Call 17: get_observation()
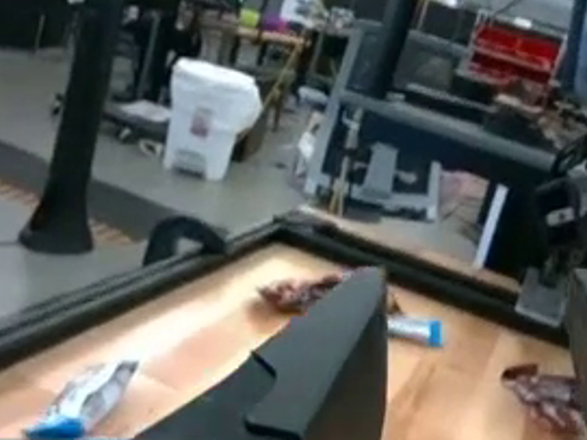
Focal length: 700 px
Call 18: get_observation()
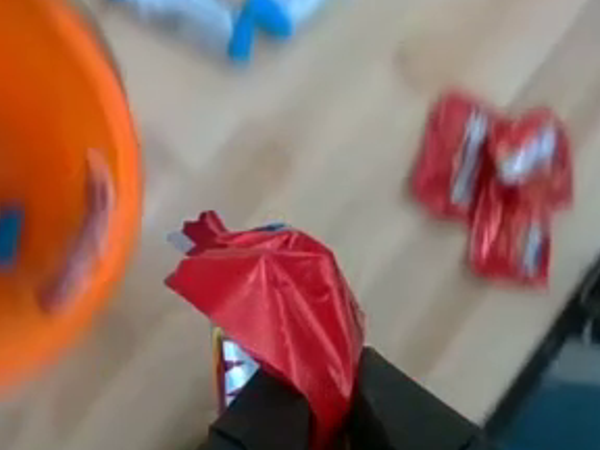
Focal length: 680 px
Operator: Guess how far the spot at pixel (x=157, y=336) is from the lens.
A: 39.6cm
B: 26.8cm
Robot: A: 39.6cm
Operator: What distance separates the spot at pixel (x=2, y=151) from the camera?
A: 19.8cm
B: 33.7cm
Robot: B: 33.7cm
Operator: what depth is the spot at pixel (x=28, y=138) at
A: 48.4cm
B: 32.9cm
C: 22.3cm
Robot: B: 32.9cm
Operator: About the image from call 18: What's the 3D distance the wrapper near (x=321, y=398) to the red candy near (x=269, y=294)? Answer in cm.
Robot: 1.6cm.
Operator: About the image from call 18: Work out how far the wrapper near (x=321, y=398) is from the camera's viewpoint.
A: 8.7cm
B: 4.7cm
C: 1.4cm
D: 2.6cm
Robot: A: 8.7cm
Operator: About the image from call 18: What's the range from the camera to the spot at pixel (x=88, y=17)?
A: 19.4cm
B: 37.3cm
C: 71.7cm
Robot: B: 37.3cm
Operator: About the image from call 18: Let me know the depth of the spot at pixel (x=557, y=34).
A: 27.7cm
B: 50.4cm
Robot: B: 50.4cm
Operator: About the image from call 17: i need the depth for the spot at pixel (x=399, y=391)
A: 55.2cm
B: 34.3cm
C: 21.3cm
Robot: A: 55.2cm
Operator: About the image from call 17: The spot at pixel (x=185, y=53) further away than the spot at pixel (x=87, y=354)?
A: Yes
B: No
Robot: A: Yes
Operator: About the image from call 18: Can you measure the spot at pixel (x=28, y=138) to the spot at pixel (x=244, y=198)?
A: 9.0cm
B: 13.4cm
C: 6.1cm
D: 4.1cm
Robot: B: 13.4cm
